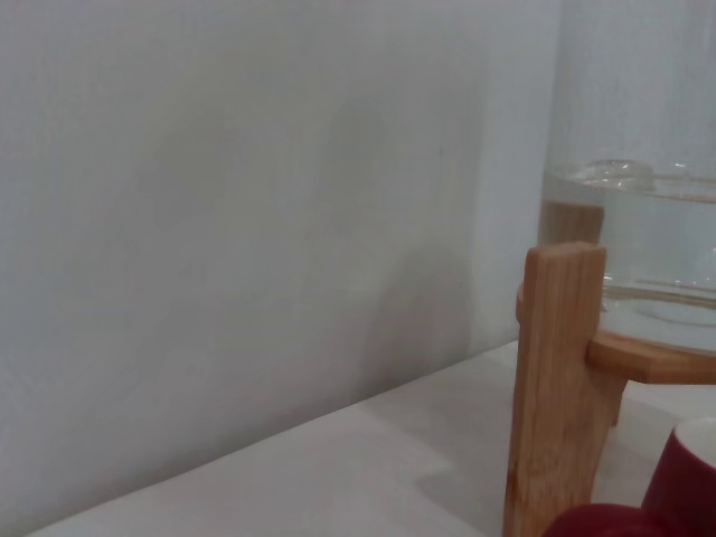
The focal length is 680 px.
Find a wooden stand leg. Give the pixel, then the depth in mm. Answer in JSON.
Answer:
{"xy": [558, 382], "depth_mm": 293}

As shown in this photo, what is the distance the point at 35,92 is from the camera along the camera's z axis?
0.286m

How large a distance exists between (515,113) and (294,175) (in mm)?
199

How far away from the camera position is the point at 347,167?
407mm

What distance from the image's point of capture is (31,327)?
31.2 centimetres

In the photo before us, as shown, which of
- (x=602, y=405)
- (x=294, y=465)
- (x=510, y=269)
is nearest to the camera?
(x=602, y=405)

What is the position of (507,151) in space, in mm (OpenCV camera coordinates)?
(115, -88, 503)

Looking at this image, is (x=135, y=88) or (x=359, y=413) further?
(x=359, y=413)

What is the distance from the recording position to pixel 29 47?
28.0 centimetres

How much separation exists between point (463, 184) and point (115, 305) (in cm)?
25.5

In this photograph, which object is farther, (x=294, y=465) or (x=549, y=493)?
(x=294, y=465)

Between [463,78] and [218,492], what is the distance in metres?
0.298

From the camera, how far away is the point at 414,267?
18.41 inches

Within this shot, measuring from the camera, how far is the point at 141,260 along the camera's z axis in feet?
1.107

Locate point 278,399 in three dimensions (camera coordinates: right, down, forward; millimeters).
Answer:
(-44, 79, 416)

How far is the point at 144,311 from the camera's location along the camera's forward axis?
346 mm

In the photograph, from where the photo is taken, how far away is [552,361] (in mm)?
289

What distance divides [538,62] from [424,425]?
0.904 feet
